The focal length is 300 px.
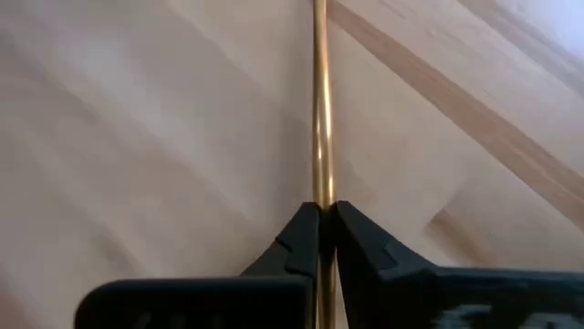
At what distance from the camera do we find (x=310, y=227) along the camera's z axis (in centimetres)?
8.2

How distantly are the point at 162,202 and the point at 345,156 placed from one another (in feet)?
0.259

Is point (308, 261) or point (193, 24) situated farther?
point (193, 24)

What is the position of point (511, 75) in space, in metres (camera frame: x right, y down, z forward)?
(0.091, -0.038, 0.124)

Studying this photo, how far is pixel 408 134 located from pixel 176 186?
0.100m

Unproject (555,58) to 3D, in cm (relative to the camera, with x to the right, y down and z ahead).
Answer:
(10.9, -4.5, 12.4)

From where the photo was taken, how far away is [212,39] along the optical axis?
0.432ft

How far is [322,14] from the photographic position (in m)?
0.130

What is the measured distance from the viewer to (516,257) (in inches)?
4.57

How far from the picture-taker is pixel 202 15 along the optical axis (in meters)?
0.133

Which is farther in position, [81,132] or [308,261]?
[81,132]

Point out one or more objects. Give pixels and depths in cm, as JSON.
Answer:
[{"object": "thin brown stick", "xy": [321, 109], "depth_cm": 12.3}]

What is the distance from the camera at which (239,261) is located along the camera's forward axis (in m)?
0.120

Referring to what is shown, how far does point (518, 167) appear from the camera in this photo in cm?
12.0

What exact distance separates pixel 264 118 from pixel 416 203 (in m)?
0.072

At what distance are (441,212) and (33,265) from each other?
171 mm

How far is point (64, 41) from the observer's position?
134mm
